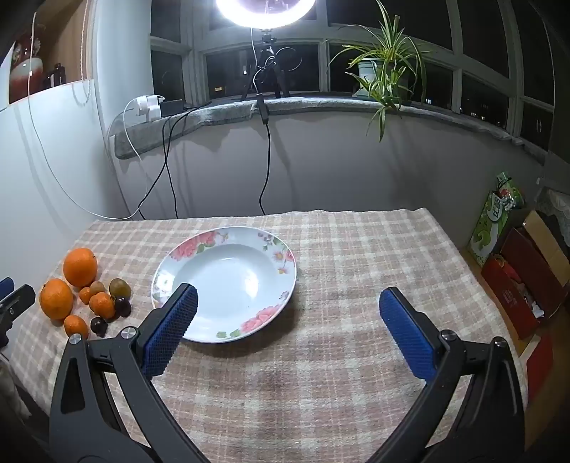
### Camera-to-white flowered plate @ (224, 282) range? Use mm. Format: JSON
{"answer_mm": 262}

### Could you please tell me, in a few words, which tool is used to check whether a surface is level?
A spirit level

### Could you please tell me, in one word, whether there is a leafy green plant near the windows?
Yes

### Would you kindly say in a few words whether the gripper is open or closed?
It is open

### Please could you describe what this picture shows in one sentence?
A black gripper with blue pads reaches over a table with a checked cloth, which holds a floral-rimmed plate and a group of round, fruit-like items, with a lit ring light and curved windows behind.

